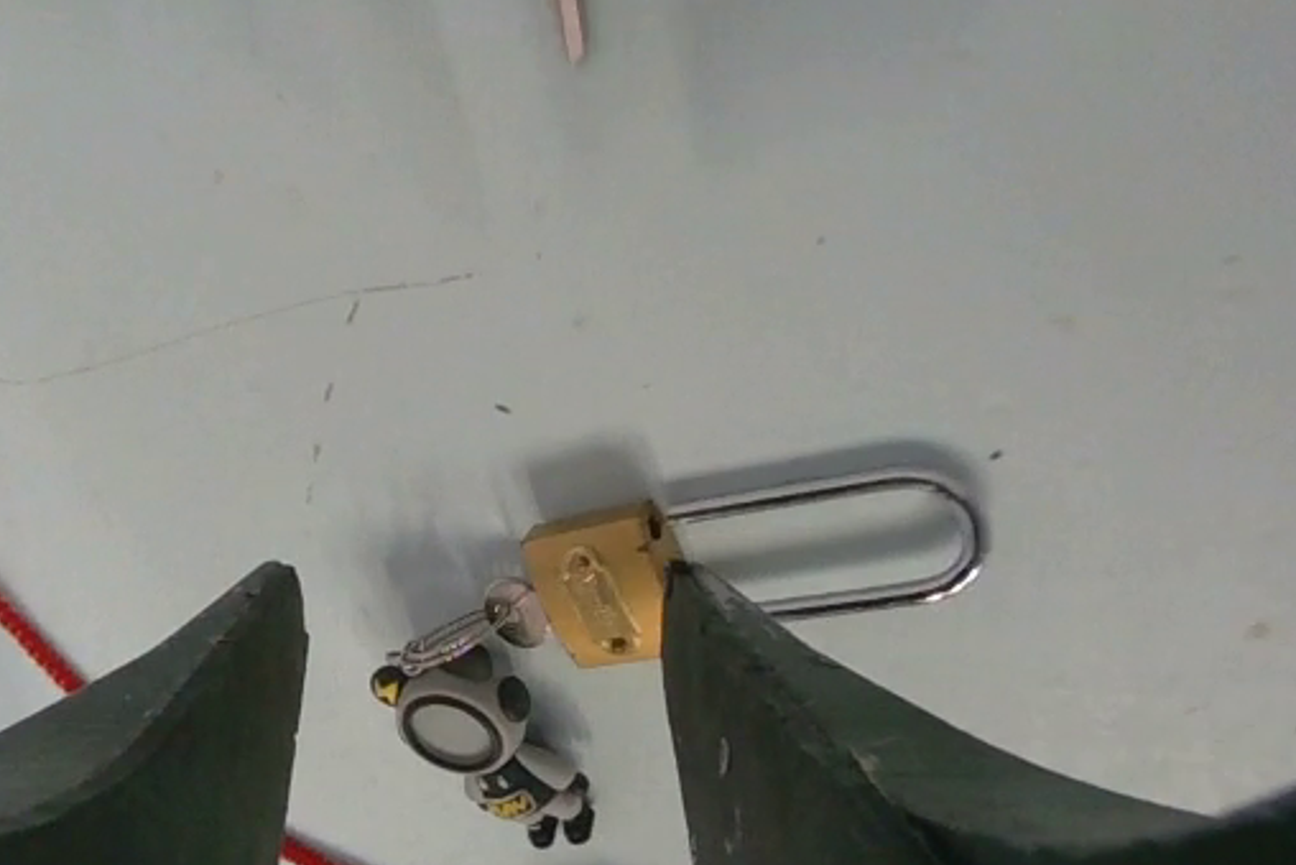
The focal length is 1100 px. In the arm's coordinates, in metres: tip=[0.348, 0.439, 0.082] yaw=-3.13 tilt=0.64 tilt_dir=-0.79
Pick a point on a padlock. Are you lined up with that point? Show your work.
Padlock: pixel (603, 554)
Going straight down, the gripper lands at: (645, 428)
Offset right in the picture ≈ -0.002 m
Offset up in the picture ≈ -0.021 m
Picture right, in the arm's axes = (cos(yaw), sin(yaw)) = (cos(-3.13), sin(-3.13)) = (-1.000, -0.012)
Picture up, in the arm's axes = (-sin(yaw), cos(yaw)) = (0.012, -1.000)
Move = offset right × picture right + offset up × picture up = -0.002 × (-1.000, -0.012) + (-0.021) × (0.012, -1.000) = (0.002, 0.021) m
Goal = tip + move = (0.348, 0.439) + (0.002, 0.021) = (0.350, 0.460) m
Distance to move = √(0.002² + 0.021²) = 0.021 m
Lined up (within 0.02 m)? 0.021 ≥ 0.02, so no
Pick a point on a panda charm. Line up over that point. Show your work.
Panda charm: pixel (460, 702)
Going straight down, the gripper lands at: (645, 428)
Offset right in the picture ≈ -0.029 m
Offset up in the picture ≈ -0.059 m
Picture right, in the arm's axes = (cos(yaw), sin(yaw)) = (cos(-3.13), sin(-3.13)) = (-1.000, -0.012)
Picture up, in the arm's axes = (-sin(yaw), cos(yaw)) = (0.012, -1.000)
Move = offset right × picture right + offset up × picture up = -0.029 × (-1.000, -0.012) + (-0.059) × (0.012, -1.000) = (0.028, 0.059) m
Goal = tip + move = (0.348, 0.439) + (0.028, 0.059) = (0.376, 0.498) m
Distance to move = √(0.028² + 0.059²) = 0.065 m
Lined up already (within 0.02 m)? 0.065 ≥ 0.02, so no
